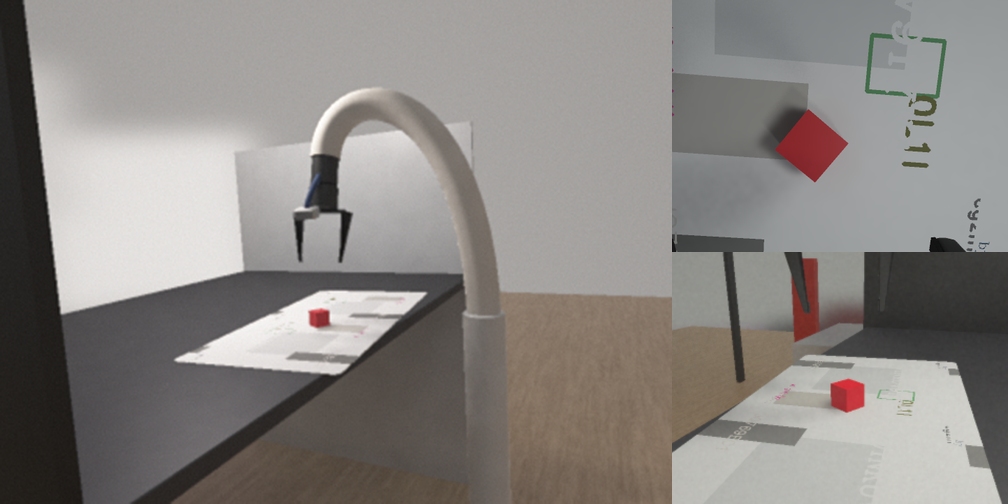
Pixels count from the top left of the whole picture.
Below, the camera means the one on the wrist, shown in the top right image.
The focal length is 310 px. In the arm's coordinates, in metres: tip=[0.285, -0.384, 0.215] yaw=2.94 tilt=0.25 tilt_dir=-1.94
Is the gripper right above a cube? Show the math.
Cube: at (811, 146)
Spot straight below the gripper: (810, 171)
Offset right in the image ≈ 0.002 m
Offset up in the image ≈ 0.024 m
Image right, in the arm's axes = (cos(yaw), sin(yaw)) = (cos(2.94), sin(2.94)) = (-0.980, 0.200)
Image up, in the arm's axes = (-sin(yaw), cos(yaw)) = (-0.200, -0.980)
Move = offset right · image right + offset up · image up = 0.002 · (-0.980, 0.200) + 0.024 · (-0.200, -0.980) = (-0.007, -0.023) m
Target = tip + move = (0.285, -0.384) + (-0.007, -0.023) = (0.278, -0.407) m
Distance to move = √((-0.007)² + (-0.023)²) = 0.024 m
Lined up (within 0.02 m)? 0.024 ≥ 0.02, so no
